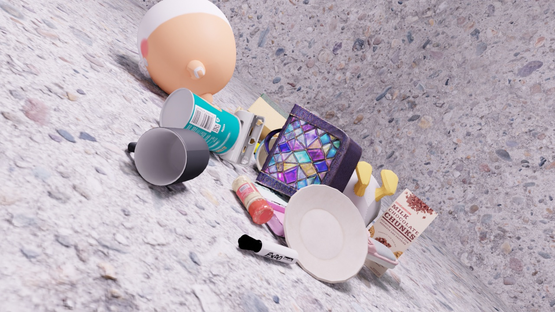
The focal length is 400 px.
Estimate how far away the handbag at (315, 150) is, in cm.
93.6
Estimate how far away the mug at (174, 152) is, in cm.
61.6
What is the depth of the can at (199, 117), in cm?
84.9
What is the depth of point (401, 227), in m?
0.951
